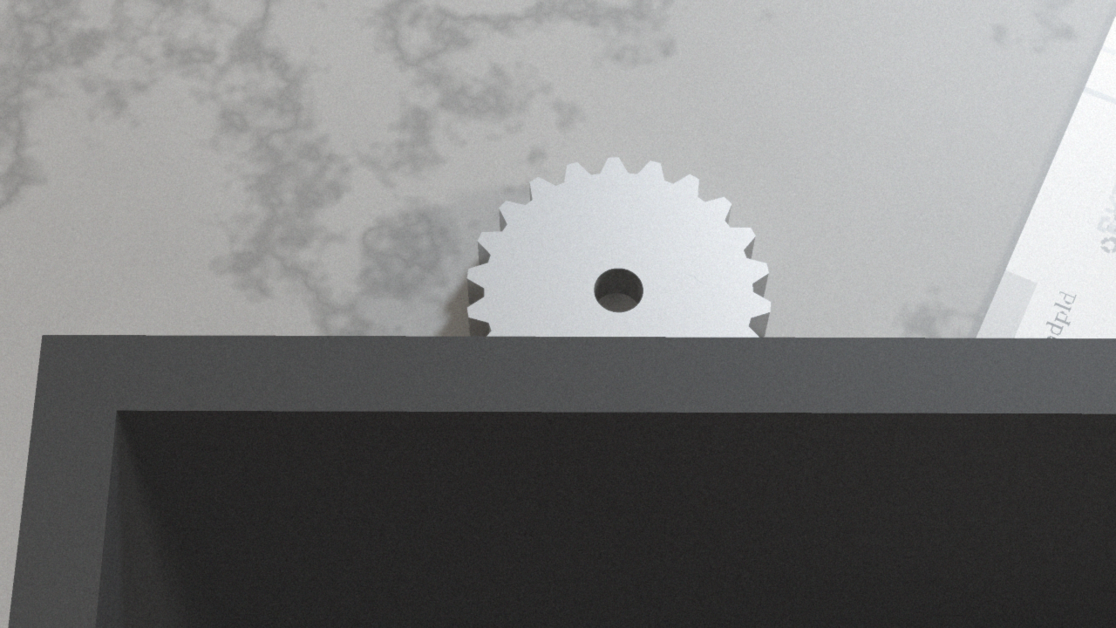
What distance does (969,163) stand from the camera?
38.3 cm

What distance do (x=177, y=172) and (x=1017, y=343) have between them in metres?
0.190

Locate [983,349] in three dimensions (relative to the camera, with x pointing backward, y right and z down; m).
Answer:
(-0.236, 0.047, 0.004)

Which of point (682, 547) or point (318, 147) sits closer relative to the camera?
point (682, 547)

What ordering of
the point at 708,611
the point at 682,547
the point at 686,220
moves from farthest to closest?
the point at 686,220, the point at 708,611, the point at 682,547

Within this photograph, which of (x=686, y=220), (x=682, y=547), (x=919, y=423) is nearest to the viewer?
(x=919, y=423)

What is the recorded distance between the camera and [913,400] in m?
0.233

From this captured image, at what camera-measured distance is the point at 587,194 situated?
36.9 centimetres

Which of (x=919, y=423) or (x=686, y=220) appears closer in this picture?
(x=919, y=423)

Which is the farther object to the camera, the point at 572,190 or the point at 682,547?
the point at 572,190

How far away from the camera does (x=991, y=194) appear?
0.381 m

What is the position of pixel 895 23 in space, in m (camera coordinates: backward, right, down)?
(-0.396, 0.063, -0.054)

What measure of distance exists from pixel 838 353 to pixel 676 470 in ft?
0.083

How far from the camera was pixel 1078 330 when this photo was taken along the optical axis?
36.8cm

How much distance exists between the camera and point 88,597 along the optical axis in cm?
22.3

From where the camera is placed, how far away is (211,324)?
0.369 m

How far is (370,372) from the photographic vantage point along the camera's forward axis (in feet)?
0.768

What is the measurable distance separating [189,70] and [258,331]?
0.055 meters

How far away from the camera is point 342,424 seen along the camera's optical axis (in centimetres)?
23.5

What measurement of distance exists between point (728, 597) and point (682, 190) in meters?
0.099

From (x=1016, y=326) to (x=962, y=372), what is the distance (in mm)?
139

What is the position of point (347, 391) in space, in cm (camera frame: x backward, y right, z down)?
(-23.3, -2.3, 0.8)

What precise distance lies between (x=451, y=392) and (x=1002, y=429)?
0.201 ft
